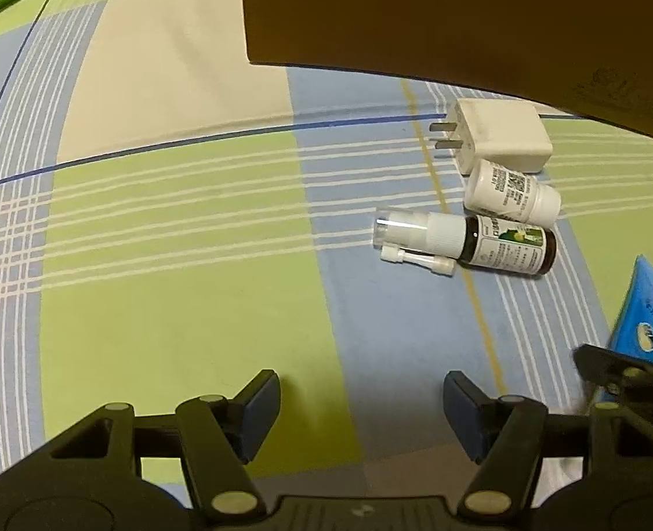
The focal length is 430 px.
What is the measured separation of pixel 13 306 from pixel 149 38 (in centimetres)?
19.8

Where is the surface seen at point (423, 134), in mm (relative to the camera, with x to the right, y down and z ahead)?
(55, -76, 237)

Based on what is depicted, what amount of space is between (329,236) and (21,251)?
17.3 centimetres

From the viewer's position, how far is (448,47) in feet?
0.73

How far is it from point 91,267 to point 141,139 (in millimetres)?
79

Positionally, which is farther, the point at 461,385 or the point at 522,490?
the point at 461,385

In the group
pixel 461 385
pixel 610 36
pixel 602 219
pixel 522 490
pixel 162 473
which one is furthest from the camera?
pixel 602 219

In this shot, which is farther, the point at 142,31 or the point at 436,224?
the point at 142,31

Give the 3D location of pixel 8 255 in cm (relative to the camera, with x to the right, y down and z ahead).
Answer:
(-18.0, -0.7, 19.6)

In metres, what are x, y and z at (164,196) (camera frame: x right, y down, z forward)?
(-0.085, -0.036, 0.214)

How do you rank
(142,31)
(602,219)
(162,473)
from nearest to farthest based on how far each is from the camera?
1. (162,473)
2. (602,219)
3. (142,31)

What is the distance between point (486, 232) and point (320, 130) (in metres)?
0.11

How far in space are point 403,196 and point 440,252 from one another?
0.136 ft

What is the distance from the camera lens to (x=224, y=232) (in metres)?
0.21

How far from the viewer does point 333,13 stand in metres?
0.21

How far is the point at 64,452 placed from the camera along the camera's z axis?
0.231ft

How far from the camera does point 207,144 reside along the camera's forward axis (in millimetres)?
226

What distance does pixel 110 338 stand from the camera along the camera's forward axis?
18.4cm

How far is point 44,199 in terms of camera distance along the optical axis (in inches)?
8.24

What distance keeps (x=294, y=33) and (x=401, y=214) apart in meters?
0.12

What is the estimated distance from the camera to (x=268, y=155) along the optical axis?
0.23 meters

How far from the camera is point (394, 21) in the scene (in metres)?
0.21

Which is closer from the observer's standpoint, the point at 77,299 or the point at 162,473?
the point at 162,473
